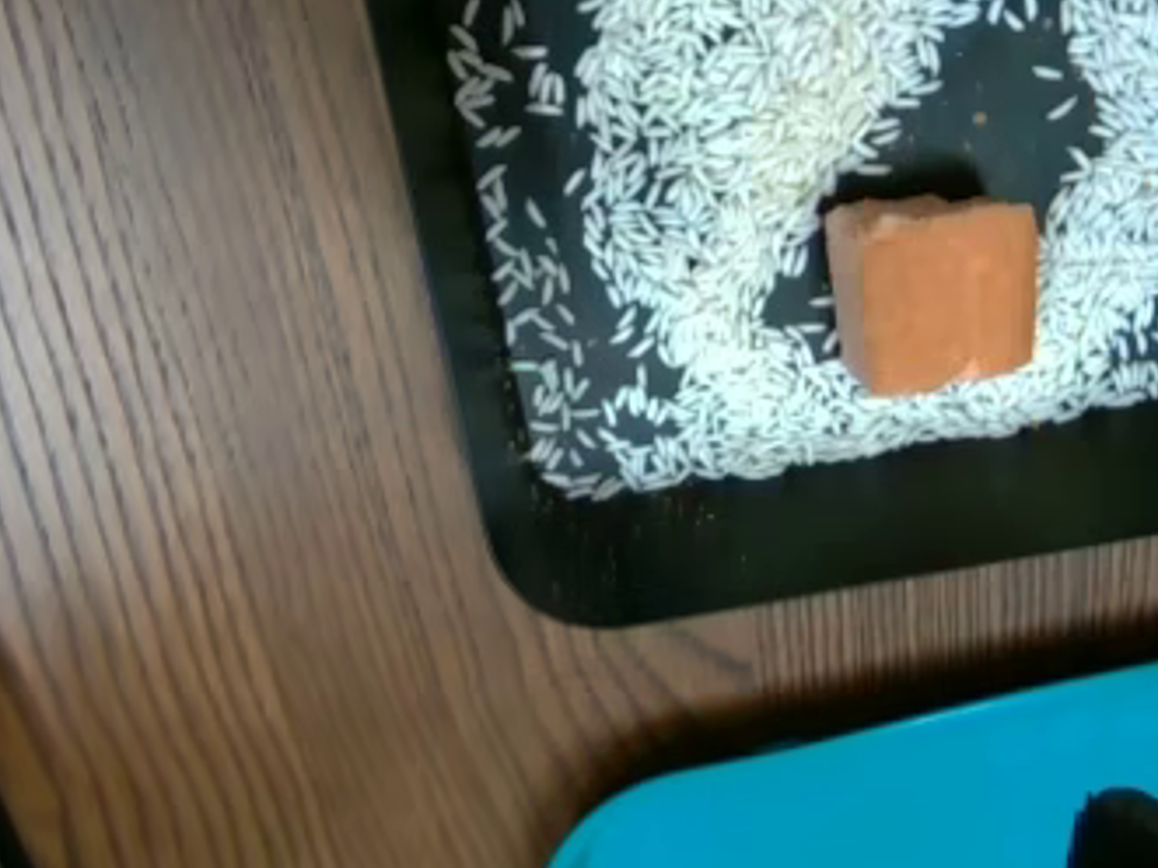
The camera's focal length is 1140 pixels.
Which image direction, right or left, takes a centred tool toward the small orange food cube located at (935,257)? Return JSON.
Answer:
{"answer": "right"}
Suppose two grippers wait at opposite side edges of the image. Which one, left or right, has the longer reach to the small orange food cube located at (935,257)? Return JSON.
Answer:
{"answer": "left"}
